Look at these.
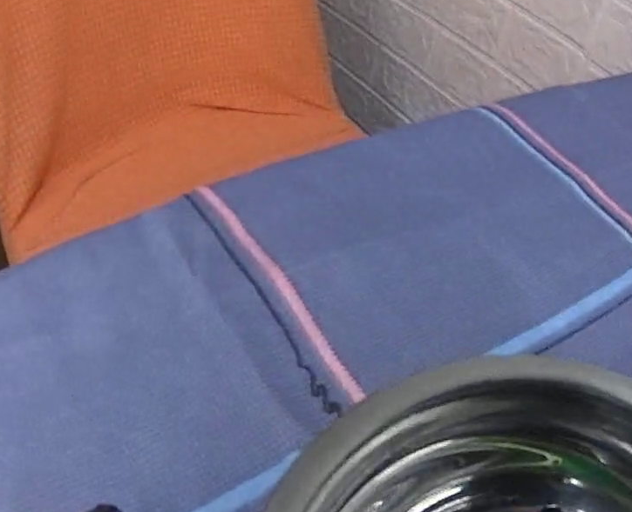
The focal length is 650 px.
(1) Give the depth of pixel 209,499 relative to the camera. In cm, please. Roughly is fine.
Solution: 17
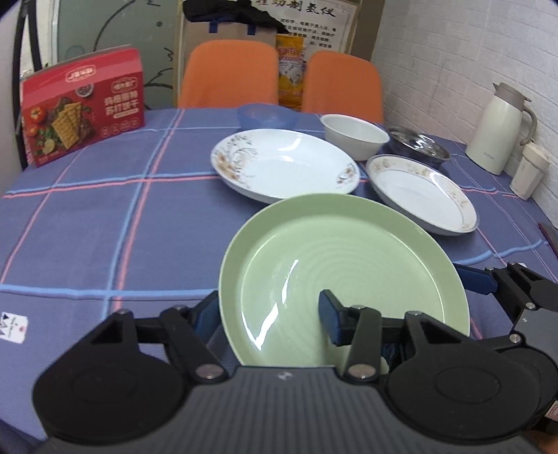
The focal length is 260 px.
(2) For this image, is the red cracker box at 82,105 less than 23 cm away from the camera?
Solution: No
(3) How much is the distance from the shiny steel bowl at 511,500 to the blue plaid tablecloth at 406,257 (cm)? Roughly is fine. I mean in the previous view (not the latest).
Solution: 12
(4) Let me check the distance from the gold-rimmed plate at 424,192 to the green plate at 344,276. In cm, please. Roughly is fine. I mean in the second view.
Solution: 27
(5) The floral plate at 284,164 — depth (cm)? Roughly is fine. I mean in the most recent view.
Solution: 35
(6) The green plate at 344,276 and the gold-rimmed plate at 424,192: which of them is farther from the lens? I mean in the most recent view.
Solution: gold-rimmed plate
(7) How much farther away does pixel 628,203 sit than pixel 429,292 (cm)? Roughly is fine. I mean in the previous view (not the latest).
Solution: 5
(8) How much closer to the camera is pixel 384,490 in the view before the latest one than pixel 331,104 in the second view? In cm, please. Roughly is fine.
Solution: 81
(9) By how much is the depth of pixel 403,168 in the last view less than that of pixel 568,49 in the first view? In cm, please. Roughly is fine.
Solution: 20
